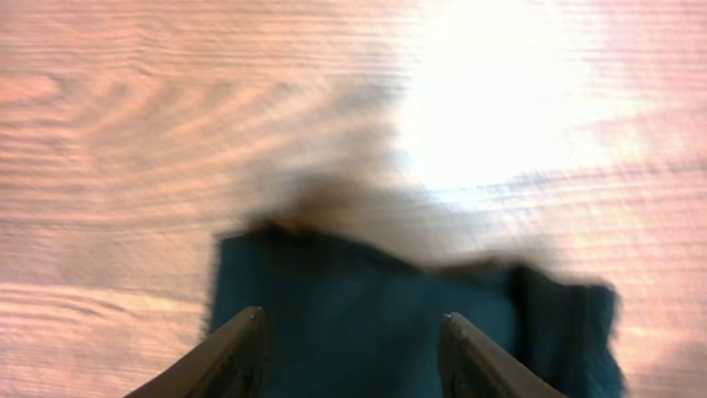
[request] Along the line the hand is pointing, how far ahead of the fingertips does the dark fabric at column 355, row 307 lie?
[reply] 8.0 cm.
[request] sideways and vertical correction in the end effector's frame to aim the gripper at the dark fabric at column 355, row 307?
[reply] Right by 0.1 cm; down by 6.8 cm.
